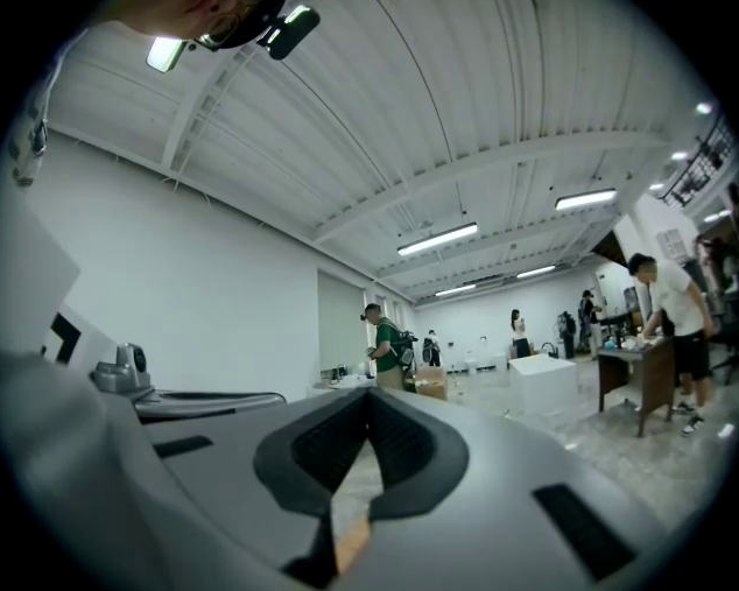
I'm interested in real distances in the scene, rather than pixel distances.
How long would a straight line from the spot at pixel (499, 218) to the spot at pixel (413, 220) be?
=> 1.47 metres
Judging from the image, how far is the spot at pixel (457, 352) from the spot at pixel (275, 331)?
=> 4.75 metres
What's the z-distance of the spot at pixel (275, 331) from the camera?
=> 1.75 metres
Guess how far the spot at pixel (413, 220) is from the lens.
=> 2.39 metres
